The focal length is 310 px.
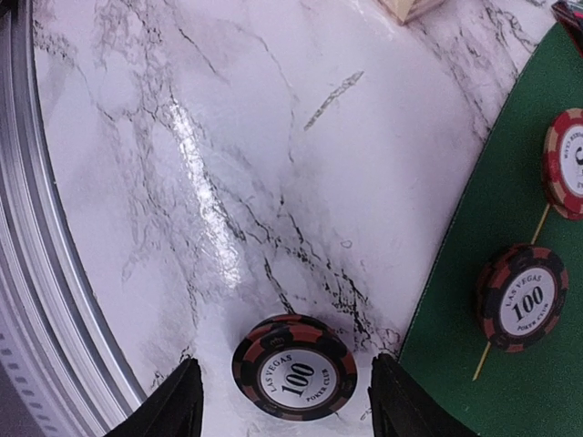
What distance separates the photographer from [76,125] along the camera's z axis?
11.0cm

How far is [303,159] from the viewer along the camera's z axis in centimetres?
10.3

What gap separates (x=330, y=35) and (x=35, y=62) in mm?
143

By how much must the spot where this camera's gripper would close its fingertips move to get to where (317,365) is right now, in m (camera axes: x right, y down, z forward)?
(0.010, -0.003, 0.000)

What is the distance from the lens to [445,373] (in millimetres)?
104

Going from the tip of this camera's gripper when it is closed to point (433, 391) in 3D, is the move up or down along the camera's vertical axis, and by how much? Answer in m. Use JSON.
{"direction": "down", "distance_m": 0.021}

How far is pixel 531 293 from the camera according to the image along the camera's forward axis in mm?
84

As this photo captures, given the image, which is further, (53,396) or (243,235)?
(53,396)

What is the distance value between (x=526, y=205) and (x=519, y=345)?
0.052 metres

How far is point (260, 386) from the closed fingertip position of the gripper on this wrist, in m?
0.012

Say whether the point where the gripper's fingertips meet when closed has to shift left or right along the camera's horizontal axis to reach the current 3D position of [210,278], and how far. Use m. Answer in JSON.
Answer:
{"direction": "left", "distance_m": 0.028}

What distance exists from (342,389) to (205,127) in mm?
102

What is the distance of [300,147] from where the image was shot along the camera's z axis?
4.03 inches

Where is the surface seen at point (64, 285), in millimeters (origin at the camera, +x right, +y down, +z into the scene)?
(-105, 33, 122)

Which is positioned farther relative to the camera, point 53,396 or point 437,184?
point 53,396

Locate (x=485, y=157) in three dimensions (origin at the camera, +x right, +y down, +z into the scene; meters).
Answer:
(0.071, -0.020, 0.094)

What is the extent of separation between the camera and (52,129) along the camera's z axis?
11.2 centimetres

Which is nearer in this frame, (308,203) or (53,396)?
(308,203)

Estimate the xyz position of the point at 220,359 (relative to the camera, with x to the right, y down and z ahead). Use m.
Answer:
(-0.025, 0.057, 0.116)

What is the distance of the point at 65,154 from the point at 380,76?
131 millimetres

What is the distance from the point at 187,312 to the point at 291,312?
4.1 cm

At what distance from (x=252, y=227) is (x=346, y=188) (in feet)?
0.113

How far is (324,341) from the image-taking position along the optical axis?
0.303ft

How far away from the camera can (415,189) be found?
0.327 feet

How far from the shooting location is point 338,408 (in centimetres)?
9.6
